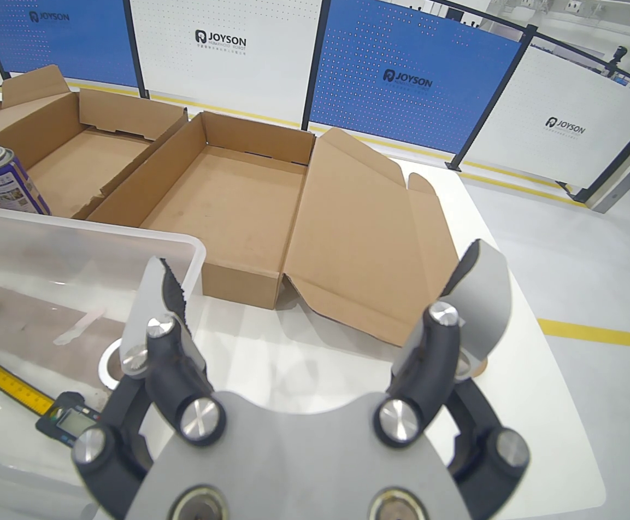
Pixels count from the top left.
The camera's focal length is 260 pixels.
[INFO] viewer distance to the bin seen at (65,234) (inches): 9
[INFO] depth at the spot at pixel (559,252) (inches): 70
[INFO] dist the spot at pixel (415,497) to the spot at pixel (559,252) (inches): 95
[INFO] the spot at pixel (473,167) depth (inches): 94
[INFO] the spot at pixel (473,167) to the bin seen at (65,234) dist (inches): 114
[INFO] the spot at pixel (544,373) camera depth (inches): 13
[INFO] the spot at pixel (590,274) ↔ the spot at pixel (544,373) distance (inches): 82
